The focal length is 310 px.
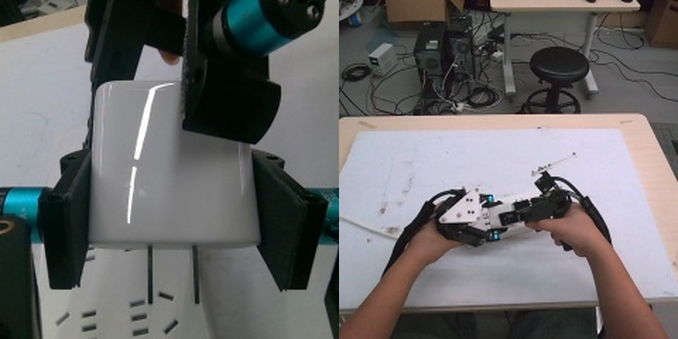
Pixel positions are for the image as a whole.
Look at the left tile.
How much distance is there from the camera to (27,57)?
416mm

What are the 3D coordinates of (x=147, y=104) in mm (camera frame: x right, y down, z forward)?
(-7, -21, 98)

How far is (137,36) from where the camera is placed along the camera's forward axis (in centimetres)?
15.1

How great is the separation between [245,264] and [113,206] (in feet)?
0.378

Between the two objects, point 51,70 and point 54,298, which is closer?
point 54,298

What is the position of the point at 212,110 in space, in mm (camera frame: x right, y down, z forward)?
(11, -15, 82)

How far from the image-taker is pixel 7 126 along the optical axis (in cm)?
32.0

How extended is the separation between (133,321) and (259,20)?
0.133 meters

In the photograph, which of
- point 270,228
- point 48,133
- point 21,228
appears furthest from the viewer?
point 48,133

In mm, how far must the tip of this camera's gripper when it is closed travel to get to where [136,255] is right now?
65

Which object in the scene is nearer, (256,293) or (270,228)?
(270,228)

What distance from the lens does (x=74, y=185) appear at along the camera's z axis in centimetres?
7.8

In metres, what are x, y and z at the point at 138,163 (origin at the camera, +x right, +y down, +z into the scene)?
(-0.010, -0.002, 0.093)

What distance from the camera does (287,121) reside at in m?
0.239

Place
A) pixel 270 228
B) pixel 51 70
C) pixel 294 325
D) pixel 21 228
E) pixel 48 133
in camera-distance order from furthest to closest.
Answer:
pixel 51 70 → pixel 48 133 → pixel 294 325 → pixel 270 228 → pixel 21 228

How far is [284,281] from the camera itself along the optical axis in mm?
83

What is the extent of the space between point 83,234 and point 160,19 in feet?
0.436

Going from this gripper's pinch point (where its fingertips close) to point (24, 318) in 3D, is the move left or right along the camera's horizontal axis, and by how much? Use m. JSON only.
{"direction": "left", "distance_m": 0.022}

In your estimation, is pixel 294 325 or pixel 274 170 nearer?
pixel 274 170

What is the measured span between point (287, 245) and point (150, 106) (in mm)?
56

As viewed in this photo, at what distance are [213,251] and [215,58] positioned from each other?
0.134 metres

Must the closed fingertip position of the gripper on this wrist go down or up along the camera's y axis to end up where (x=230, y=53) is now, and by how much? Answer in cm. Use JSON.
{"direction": "up", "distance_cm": 3.7}

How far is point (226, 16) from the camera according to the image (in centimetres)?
7.6

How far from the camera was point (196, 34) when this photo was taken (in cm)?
8.1

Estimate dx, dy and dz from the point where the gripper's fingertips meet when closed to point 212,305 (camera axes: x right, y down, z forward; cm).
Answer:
(2.4, 6.6, 5.4)

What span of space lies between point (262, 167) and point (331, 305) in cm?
4.0

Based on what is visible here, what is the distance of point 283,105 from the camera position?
0.823 ft
